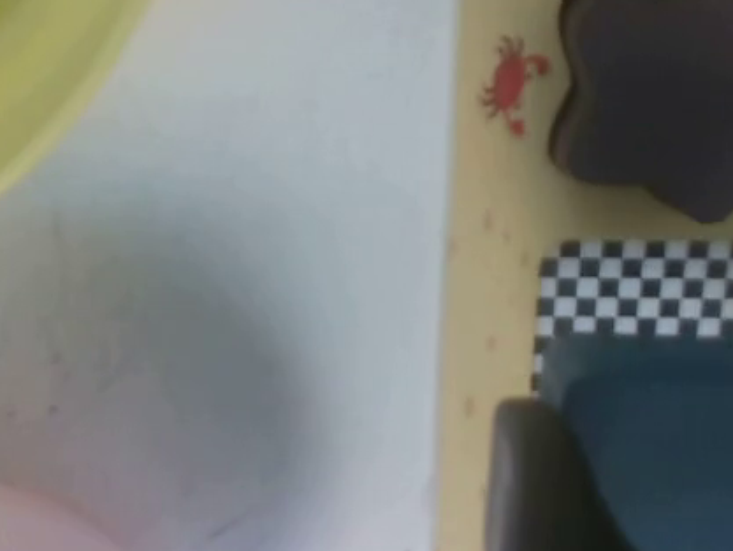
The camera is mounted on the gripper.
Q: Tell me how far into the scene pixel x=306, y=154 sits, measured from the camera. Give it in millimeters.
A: 156 millimeters
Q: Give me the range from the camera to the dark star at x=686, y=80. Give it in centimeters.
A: 14.4 centimeters
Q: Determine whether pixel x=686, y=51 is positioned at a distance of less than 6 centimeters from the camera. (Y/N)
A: N
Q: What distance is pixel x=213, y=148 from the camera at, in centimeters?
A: 15.5 centimeters
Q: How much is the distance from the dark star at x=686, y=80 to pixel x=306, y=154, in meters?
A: 0.053 meters
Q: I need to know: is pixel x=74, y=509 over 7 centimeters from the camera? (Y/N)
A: Y
